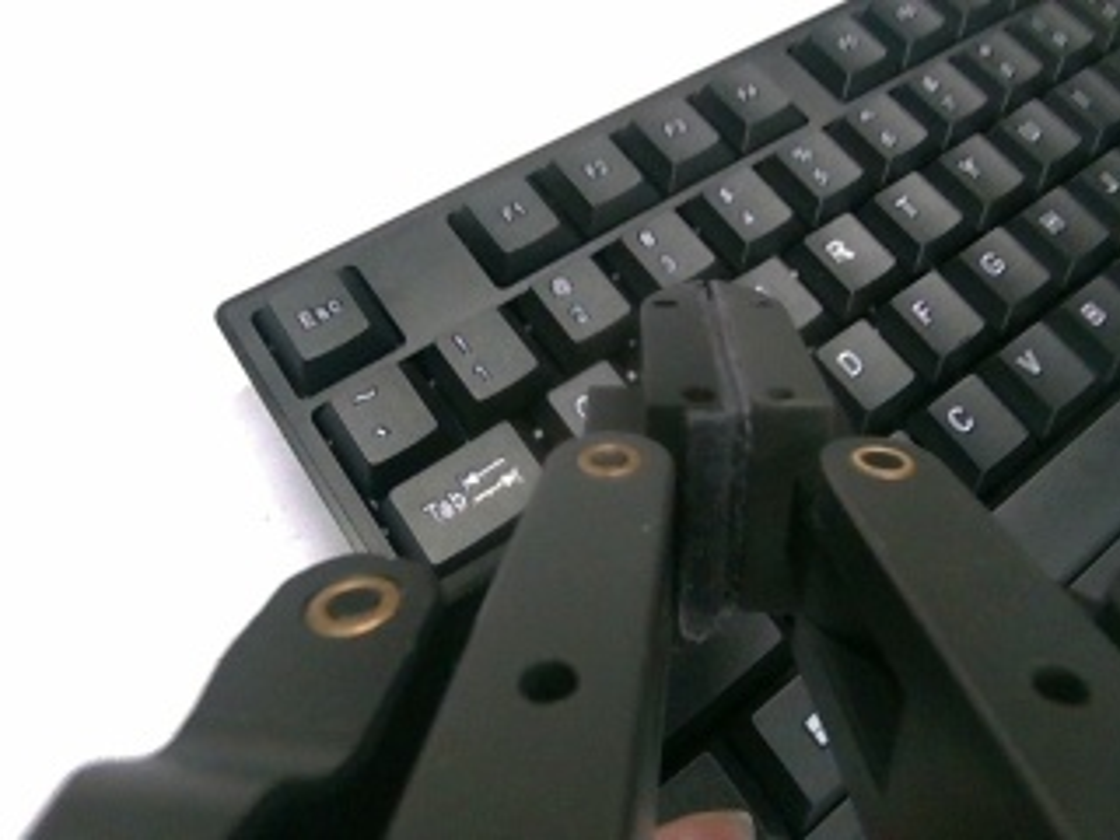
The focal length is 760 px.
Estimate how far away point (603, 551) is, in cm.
6.3
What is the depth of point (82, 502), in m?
0.127
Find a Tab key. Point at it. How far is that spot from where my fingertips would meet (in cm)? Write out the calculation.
Where the fingertips would meet: at (685, 387), depth: about 10.8 cm
Tab key: at (467, 491), depth: about 11.5 cm
Ahead = object depth - fingertip depth = 11.5 - 10.8 = 0.7 cm
Right of the fingertips: about -3.3 cm
Down from the fingertips: about 1.5 cm
Straight-line distance = sqrt(ahead^2 + right^2 + down^2) = sqrt(0.7^2 + (-3.3)^2 + 1.5^2) = 3.7 cm
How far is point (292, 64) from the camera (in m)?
0.174
